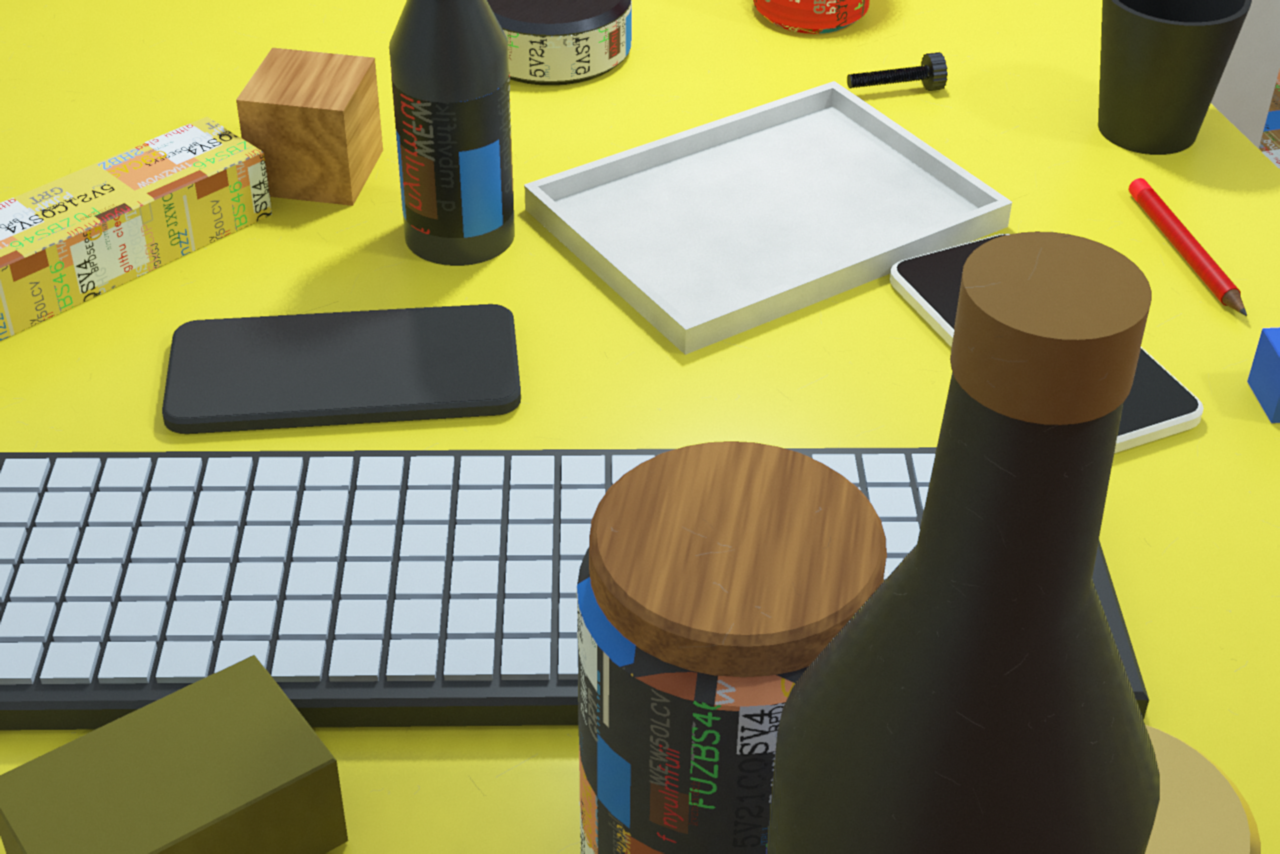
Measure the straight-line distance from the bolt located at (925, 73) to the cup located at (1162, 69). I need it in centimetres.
12.5cm.
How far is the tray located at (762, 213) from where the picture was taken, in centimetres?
85.1cm.
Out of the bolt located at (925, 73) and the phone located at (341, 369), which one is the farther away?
The bolt.
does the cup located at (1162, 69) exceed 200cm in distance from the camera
No.
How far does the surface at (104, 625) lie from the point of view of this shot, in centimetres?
62.6cm.
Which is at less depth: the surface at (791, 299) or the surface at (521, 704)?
The surface at (521, 704).
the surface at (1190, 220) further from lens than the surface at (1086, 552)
Yes.
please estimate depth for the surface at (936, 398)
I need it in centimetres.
75.2cm.
